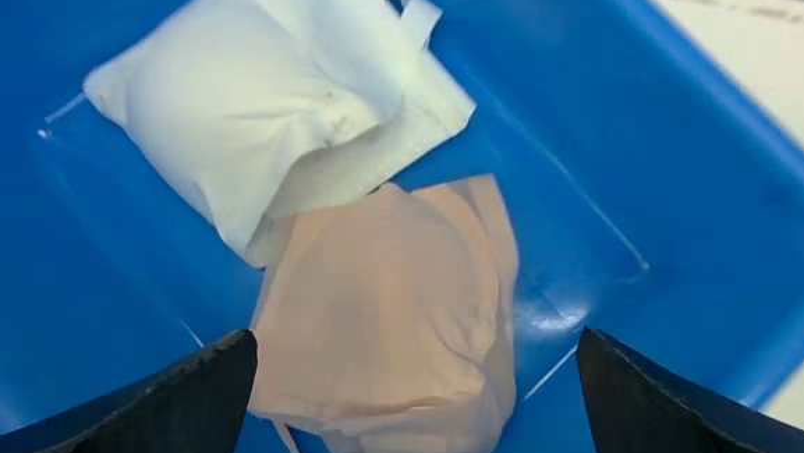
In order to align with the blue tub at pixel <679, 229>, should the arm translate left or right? Right
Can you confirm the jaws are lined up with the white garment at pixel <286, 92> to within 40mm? No
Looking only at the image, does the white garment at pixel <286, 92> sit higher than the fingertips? Yes
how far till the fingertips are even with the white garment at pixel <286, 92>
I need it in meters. 0.172m
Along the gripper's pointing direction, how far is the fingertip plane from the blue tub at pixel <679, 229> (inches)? 4.7in
